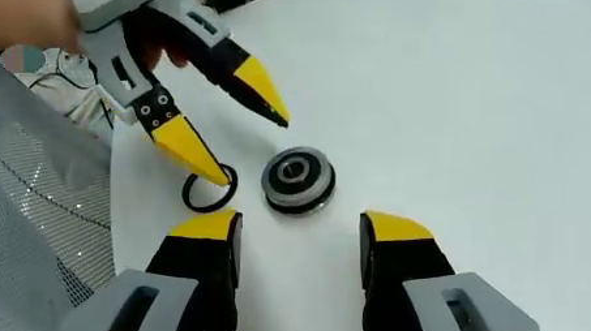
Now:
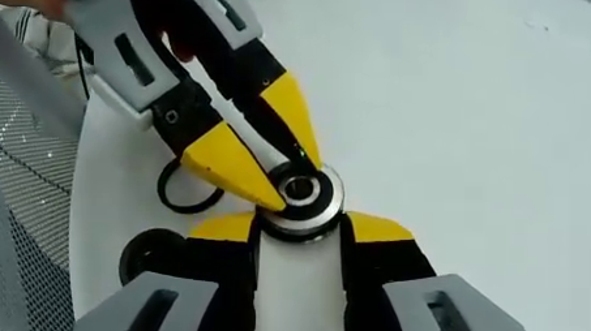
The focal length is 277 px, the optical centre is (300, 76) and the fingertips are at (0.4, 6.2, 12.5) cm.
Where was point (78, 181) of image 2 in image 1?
[115, 203]
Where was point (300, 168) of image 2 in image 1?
[293, 153]
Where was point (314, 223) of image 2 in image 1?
[307, 195]
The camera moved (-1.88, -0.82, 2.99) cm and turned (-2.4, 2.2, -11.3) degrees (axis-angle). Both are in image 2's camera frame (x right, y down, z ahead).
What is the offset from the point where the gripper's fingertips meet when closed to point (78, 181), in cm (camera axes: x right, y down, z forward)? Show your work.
Same point in image 1: (115, 203)
Lens distortion: too large to triangulate
Estimated depth ≈ 14.1 cm
Right of the camera ≈ -16.0 cm
Down from the camera ≈ 7.6 cm
Offset = (right, down, depth) − fingertips = (-16.0, 7.6, 14.1) − (0.4, 6.2, 12.5) = (-16.4, 1.4, 1.6) cm
Between the fingers? no
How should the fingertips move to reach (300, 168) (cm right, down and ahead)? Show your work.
Same point in image 1: (293, 153)
Lens distortion: small
Corrected for the turn = (293, 153) rotated by (2.4, -2.2, 11.3) degrees = (269, 137)
Shift in x = 269 − 300 = -31 px
Pixels from centre = 269 − 300 = -31 px
Depth = (focal length × move right − pixels from centre × move ahead) ÷ shift = (277 × (-1.88) − (-31) × 2.99) ÷ (-31) = (-520.76 − (-92.69)) ÷ (-31) = -428.07 ÷ (-31) = 13.8 cm
Right of the camera ≈ 0.0 cm
Down from the camera ≈ 4.8 cm
Offset = (right, down, depth) − fingertips = (0.0, 4.8, 13.8) − (0.4, 6.2, 12.5) = (-0.4, -1.4, 1.3) cm
Between the fingers? maybe
